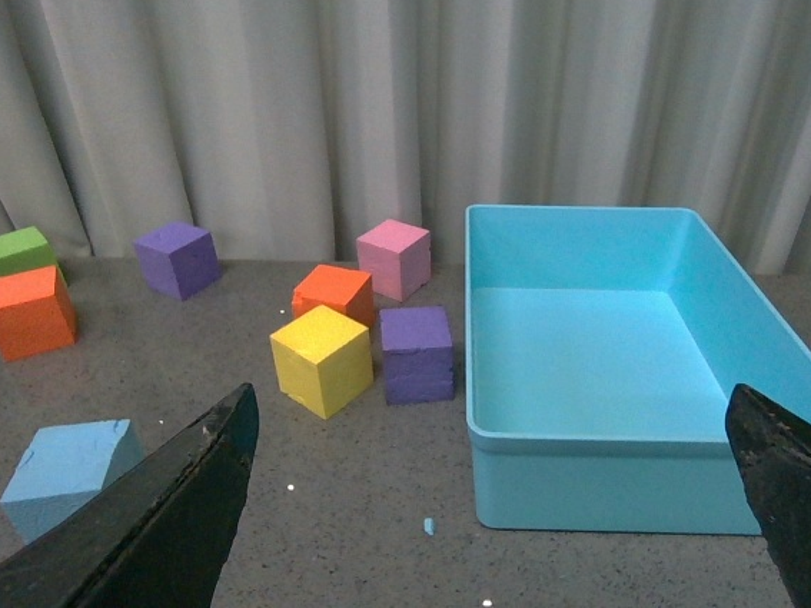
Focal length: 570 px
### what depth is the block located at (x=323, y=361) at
0.448 m

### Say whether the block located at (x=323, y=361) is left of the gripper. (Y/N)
Y

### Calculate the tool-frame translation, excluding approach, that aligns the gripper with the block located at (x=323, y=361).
left: 0.096 m, down: 0.215 m

